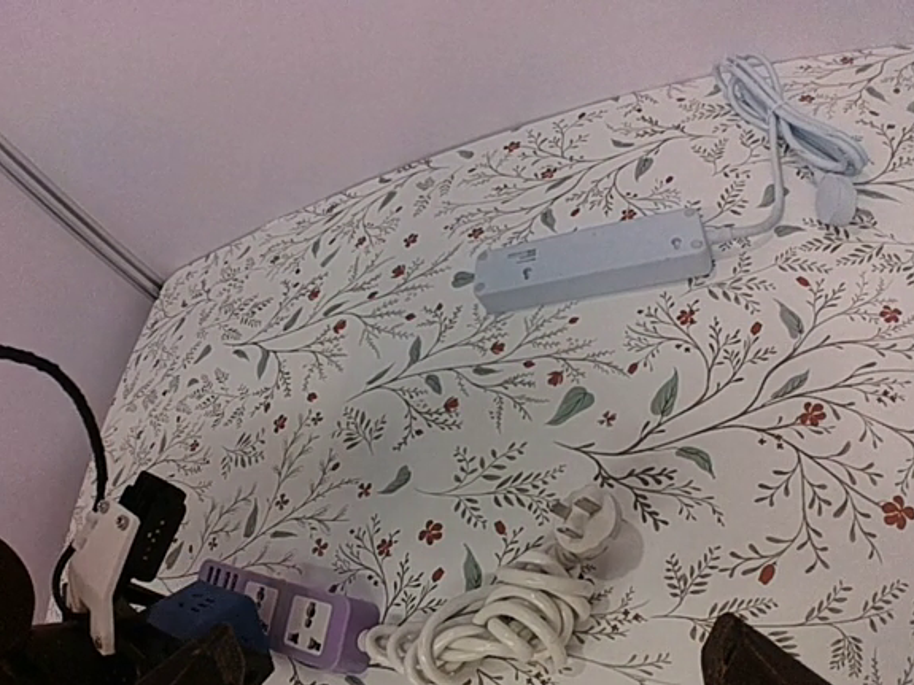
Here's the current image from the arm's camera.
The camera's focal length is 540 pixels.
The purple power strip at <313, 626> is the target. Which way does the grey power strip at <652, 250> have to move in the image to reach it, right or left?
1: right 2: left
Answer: 2: left
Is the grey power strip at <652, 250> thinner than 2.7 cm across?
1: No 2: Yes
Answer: 1: No
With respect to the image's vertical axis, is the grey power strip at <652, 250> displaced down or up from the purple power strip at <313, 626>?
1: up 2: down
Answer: 1: up
